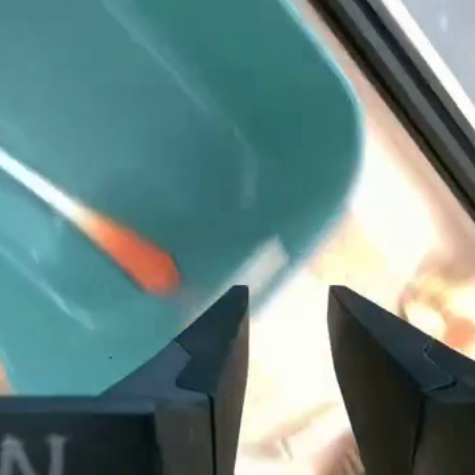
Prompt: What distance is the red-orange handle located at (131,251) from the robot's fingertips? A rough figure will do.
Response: 110 mm

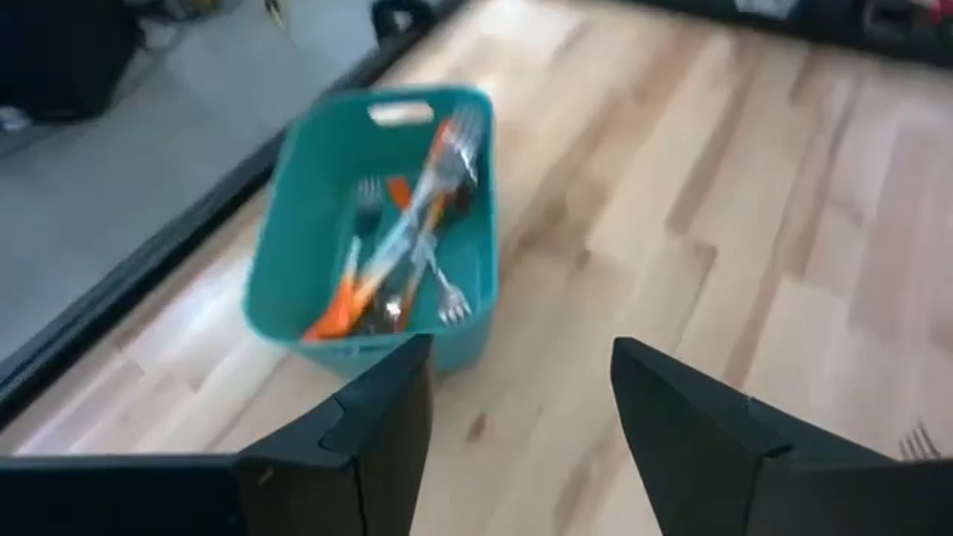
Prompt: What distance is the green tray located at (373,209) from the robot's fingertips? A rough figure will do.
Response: 306 mm

